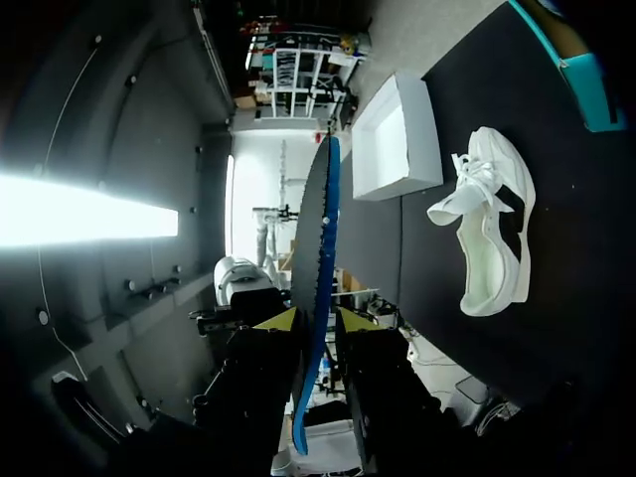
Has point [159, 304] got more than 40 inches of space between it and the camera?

Yes.

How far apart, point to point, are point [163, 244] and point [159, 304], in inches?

About 44.0 inches.

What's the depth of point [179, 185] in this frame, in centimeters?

About 341.4 centimeters.

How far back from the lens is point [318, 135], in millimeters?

About 4766 millimeters.

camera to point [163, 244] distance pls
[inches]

About 113.6 inches.

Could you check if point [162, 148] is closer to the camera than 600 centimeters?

Yes.

